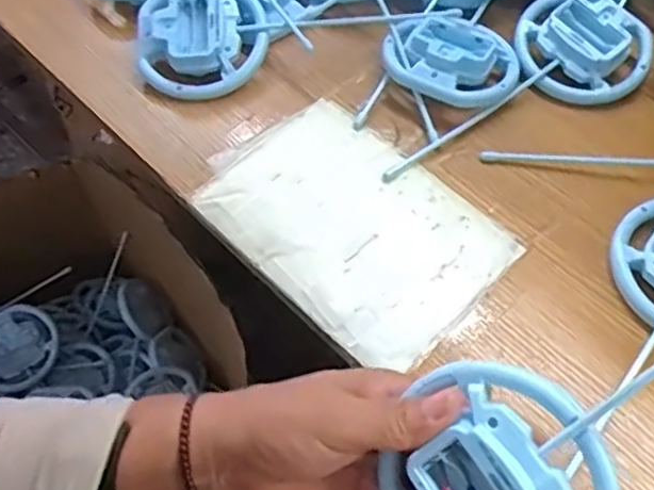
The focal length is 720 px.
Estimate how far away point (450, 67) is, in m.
0.535
